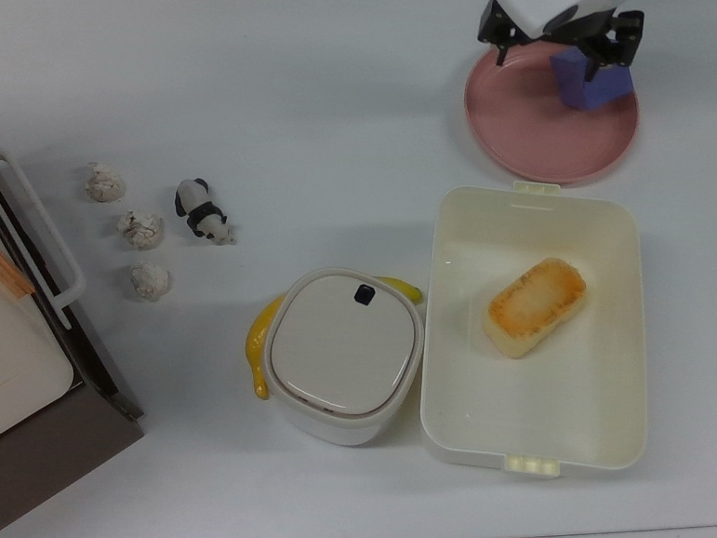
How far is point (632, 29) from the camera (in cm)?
76.6
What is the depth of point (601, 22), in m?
0.731
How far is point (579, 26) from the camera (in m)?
0.726
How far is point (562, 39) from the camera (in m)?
0.797
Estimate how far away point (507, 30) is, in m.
0.825
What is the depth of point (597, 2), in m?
0.670
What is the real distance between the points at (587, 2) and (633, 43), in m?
0.133
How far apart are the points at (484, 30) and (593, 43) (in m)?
0.106
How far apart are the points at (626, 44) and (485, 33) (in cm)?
13.3
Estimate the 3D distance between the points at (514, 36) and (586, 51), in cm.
7.0
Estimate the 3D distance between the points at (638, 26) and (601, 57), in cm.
5.2
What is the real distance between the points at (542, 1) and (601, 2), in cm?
5.1
